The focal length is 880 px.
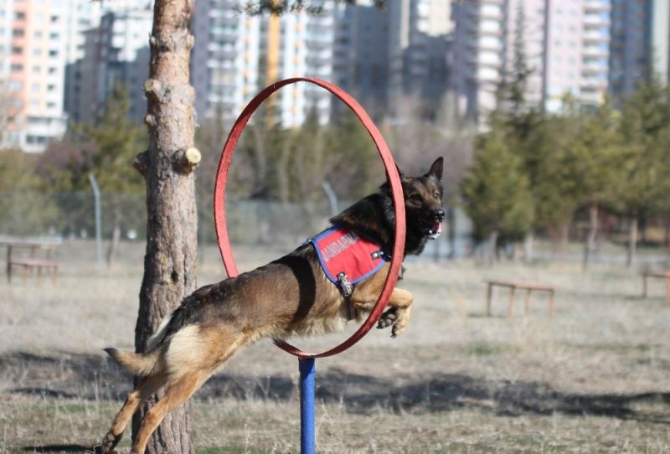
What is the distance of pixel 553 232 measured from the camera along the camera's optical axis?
44.6m

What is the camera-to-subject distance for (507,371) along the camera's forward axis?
12555 millimetres

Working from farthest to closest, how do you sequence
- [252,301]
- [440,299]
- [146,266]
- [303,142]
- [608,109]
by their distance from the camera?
[303,142], [608,109], [440,299], [146,266], [252,301]

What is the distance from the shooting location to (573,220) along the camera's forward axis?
163 ft

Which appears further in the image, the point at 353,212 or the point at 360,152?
the point at 360,152

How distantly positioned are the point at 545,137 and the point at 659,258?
8787mm

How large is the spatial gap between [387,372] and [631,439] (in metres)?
4.62

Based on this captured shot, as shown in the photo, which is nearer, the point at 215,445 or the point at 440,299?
the point at 215,445

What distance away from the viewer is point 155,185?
7141mm

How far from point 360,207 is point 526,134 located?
3997cm

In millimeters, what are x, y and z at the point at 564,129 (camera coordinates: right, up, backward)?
(13621, 5781, -51938)

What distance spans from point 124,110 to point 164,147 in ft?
90.5

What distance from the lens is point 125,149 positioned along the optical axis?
110 ft

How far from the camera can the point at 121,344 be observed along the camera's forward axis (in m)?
13.9

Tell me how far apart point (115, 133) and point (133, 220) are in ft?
11.1

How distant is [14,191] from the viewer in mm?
32406

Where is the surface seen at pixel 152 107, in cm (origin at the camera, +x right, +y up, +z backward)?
(-152, 99, -726)

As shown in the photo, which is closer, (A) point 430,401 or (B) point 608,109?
(A) point 430,401

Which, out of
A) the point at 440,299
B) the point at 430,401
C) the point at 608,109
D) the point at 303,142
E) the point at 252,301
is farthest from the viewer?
the point at 303,142

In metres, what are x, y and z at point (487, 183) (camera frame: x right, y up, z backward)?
(6.50, 1.84, -37.47)

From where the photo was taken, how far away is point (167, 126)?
23.5 ft

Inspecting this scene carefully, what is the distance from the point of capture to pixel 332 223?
6750 millimetres

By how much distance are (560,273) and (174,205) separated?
27683 millimetres
